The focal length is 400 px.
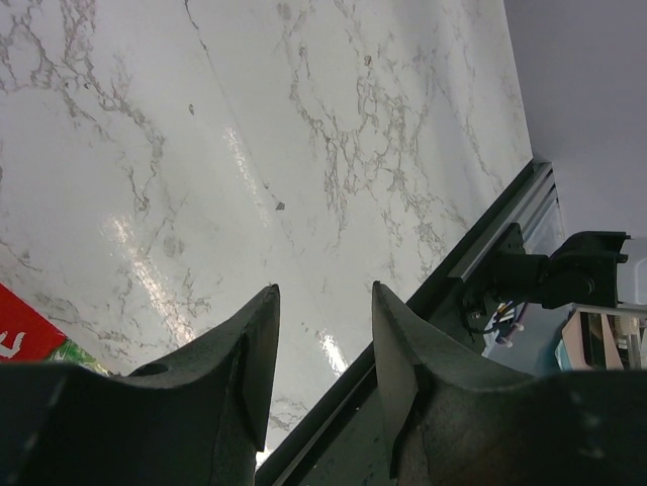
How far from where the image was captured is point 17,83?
18.6cm

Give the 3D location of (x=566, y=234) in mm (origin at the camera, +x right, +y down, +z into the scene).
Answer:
(461, -20, 763)

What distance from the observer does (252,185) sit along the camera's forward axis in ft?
0.907

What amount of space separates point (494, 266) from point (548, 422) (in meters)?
0.516

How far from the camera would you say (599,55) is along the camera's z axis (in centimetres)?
58.4

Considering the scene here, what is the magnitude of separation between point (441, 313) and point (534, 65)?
461 mm

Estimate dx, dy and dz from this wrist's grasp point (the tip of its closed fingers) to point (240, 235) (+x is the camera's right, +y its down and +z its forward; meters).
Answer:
(-0.059, -0.025, 0.121)

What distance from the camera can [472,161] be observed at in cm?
50.4

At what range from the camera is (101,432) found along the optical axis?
0.038 metres

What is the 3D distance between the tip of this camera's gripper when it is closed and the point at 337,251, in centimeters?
18.6

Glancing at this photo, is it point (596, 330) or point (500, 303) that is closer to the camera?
point (500, 303)

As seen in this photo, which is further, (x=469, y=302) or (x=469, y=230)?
(x=469, y=230)

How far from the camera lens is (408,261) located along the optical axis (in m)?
0.408

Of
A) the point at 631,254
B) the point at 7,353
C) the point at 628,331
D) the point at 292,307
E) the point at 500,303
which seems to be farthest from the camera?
the point at 628,331

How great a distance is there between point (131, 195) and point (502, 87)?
540mm

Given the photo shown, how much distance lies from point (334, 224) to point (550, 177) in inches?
21.82

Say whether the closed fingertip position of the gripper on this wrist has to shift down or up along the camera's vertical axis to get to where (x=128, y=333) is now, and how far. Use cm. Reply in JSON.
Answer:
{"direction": "down", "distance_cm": 3.1}

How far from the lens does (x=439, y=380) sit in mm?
63

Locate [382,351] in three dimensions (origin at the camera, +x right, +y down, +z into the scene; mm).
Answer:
(16, 31, 115)

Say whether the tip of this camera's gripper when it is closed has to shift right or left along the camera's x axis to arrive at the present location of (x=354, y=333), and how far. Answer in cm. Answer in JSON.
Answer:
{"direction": "right", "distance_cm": 2.4}

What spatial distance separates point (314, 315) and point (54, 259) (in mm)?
182

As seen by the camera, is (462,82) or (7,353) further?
(462,82)

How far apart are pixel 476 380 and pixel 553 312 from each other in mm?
754

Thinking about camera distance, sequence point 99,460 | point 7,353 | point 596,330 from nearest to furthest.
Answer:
point 99,460 → point 7,353 → point 596,330

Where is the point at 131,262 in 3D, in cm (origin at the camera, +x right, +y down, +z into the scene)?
(-11.1, 1.0, 22.1)

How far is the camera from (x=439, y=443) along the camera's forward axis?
0.060m

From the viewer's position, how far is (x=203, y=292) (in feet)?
0.826
